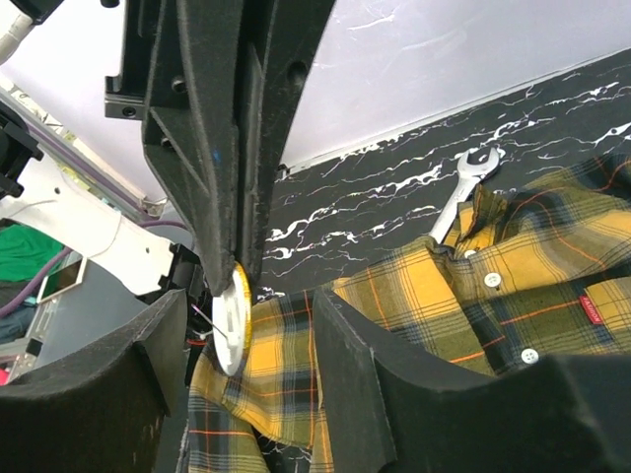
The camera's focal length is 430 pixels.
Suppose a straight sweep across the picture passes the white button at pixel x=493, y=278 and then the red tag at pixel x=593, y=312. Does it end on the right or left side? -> right
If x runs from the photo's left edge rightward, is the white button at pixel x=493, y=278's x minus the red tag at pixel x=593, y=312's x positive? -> no
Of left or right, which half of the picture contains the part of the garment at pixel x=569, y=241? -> right
